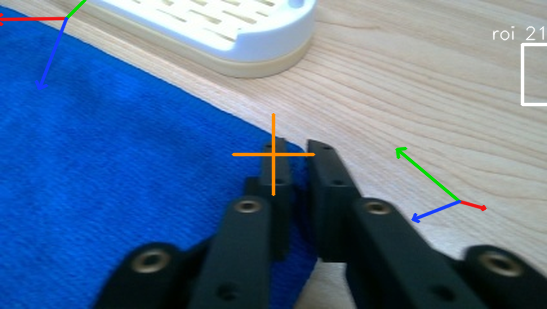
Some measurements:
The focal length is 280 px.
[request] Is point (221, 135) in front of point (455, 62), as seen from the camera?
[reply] Yep
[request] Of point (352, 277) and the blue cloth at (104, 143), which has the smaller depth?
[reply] Point (352, 277)
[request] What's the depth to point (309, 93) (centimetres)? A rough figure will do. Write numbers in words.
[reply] Fourteen centimetres
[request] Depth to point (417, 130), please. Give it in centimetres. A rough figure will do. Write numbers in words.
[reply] Twelve centimetres
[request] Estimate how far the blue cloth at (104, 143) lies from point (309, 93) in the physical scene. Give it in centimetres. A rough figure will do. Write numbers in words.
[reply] Nine centimetres
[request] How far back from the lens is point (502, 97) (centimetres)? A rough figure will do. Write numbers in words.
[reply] Thirteen centimetres
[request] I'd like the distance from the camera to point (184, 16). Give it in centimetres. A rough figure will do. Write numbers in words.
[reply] Fourteen centimetres
